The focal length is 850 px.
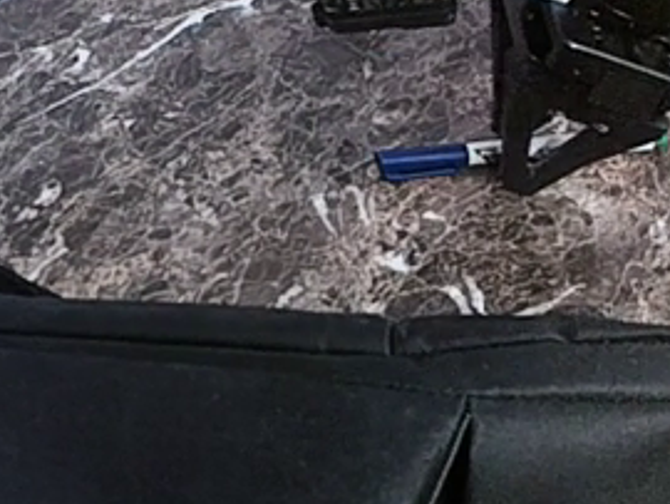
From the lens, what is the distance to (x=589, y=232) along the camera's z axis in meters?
0.361

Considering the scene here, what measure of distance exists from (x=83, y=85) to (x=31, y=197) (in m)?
0.083

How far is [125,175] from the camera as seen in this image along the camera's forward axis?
0.392 metres

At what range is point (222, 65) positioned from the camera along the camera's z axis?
0.441 meters

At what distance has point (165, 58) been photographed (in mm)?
448

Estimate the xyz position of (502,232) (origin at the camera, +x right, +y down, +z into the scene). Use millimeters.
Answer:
(72, -9, 361)

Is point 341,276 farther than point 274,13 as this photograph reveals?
No

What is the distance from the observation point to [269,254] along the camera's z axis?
0.357 metres

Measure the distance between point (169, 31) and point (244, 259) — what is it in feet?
0.578

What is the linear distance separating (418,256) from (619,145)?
9.5 centimetres

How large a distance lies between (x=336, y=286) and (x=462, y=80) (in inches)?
5.72

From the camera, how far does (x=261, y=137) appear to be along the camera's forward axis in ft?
1.323

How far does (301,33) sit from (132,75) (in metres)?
0.094

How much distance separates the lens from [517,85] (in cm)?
30.5

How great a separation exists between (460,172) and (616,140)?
0.268 feet

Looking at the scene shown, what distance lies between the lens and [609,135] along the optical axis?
0.324m

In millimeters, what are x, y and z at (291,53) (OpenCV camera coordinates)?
(-21, -105, 445)

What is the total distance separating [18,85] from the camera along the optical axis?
17.40 inches

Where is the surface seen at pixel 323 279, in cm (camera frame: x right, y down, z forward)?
(-0.5, 1.1, 34.8)
